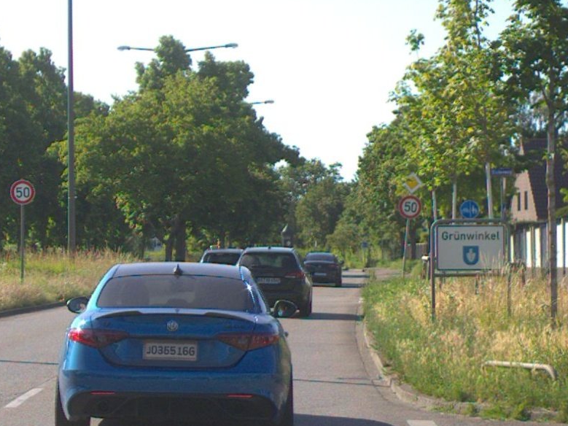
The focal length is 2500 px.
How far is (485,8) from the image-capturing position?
36.8 metres

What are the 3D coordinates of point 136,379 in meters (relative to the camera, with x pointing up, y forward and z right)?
(-1.23, 18.57, -1.10)

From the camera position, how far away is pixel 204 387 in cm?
1845

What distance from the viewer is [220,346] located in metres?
18.6

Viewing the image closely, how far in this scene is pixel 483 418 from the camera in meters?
23.5

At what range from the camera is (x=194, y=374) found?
727 inches

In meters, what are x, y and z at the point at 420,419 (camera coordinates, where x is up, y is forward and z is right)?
(-1.89, 23.16, 1.26)

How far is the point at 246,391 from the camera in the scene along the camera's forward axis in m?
18.4

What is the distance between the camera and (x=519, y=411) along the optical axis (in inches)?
911

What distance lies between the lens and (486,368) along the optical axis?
2452 centimetres

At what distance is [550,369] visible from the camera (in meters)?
24.0

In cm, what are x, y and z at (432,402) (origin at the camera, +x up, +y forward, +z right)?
(-190, 2520, 149)
